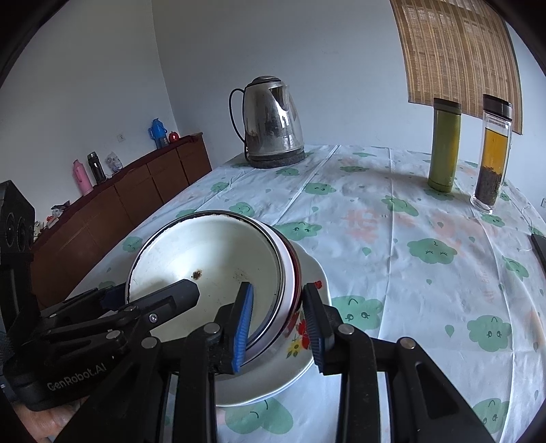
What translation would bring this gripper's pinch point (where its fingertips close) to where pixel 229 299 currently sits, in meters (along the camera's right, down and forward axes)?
(-0.038, 0.015, 0.030)

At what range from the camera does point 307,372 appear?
139 mm

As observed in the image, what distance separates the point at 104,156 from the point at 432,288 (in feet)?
8.23

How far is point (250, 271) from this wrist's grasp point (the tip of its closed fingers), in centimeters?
3.7

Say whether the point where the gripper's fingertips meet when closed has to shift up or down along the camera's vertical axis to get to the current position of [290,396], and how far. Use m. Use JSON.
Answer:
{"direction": "down", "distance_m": 0.087}

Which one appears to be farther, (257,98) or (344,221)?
(257,98)

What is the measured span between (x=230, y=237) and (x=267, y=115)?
0.43 meters

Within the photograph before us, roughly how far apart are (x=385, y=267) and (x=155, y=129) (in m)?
2.59

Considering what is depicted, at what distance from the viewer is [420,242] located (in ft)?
0.74

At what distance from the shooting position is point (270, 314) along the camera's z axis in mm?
105

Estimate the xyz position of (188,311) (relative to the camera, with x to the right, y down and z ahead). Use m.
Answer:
(-0.070, 0.062, 0.151)

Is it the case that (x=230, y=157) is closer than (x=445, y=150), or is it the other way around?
(x=445, y=150)

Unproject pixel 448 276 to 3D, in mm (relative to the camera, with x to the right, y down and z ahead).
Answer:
(198, 47, 175)

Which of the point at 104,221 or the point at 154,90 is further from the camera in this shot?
the point at 154,90

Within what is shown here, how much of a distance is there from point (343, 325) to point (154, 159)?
215.2cm

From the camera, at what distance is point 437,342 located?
125 mm

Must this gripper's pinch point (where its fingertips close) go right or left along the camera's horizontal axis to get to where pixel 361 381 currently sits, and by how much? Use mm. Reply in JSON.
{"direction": "right", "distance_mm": 25}

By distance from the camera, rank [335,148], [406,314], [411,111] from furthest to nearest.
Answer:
[411,111] > [335,148] > [406,314]

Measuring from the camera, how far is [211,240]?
0.544 feet

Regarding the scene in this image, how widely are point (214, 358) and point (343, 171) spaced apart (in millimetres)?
442

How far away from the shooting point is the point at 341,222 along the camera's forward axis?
11.27 inches

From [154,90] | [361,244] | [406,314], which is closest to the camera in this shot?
[406,314]

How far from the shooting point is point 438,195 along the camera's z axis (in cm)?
30.6

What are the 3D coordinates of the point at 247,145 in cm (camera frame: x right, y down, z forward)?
(-7.9, -25.4, 55.6)

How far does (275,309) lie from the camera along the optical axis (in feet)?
0.35

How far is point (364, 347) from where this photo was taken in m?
0.06

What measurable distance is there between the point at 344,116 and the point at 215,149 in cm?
146.9
